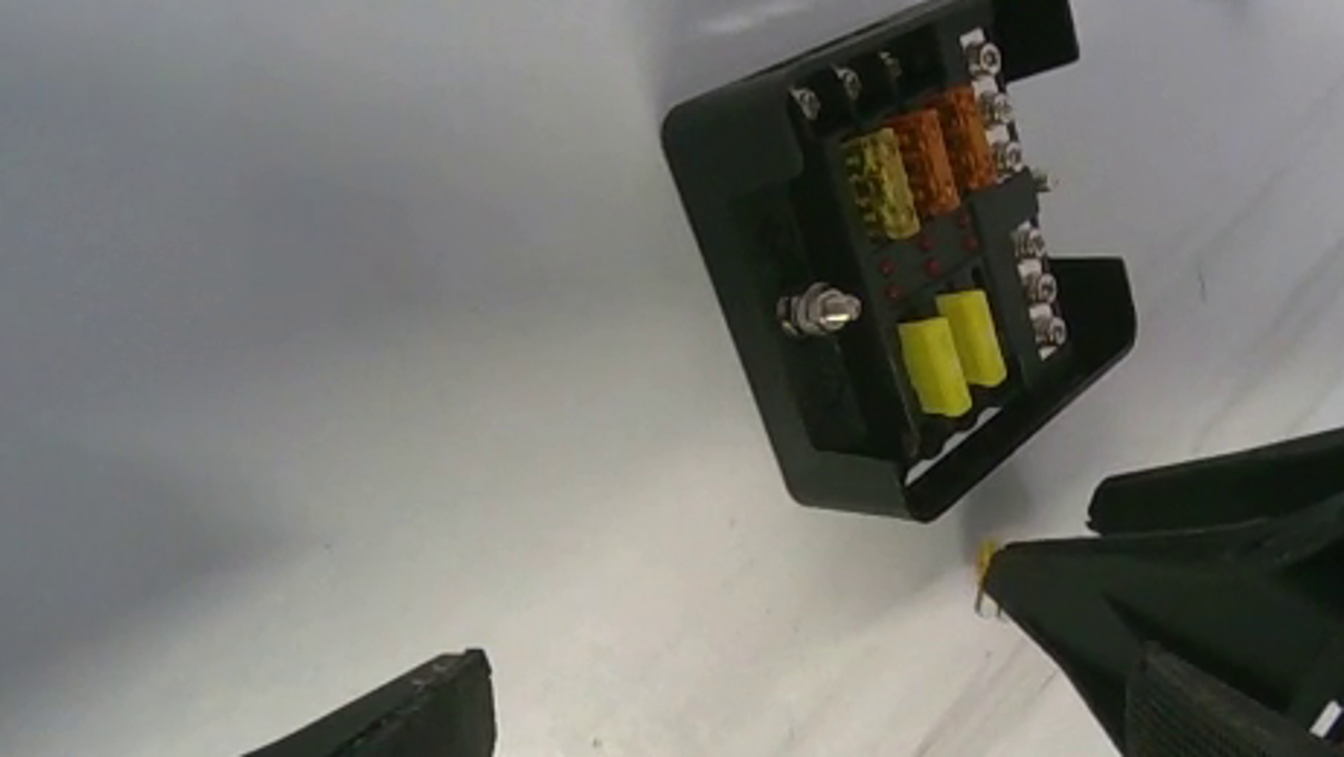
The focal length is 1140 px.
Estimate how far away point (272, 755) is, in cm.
10.5
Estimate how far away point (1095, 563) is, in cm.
22.6
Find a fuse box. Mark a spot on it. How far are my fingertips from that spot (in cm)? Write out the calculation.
Where the fingertips would meet: pixel (760, 666), depth ≈ 15.0 cm
Fuse box: pixel (903, 248), depth ≈ 21.6 cm
Forward = object depth − fingertip depth = 21.6 − 15.0 = 6.6 cm
Right of the fingertips ≈ 2.4 cm
Down from the fingertips ≈ -7.1 cm
Distance = √(forward² + right² + down²) = √(6.6² + 2.4² + (-7.1)²) = 10.0 cm
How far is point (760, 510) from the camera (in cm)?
23.3
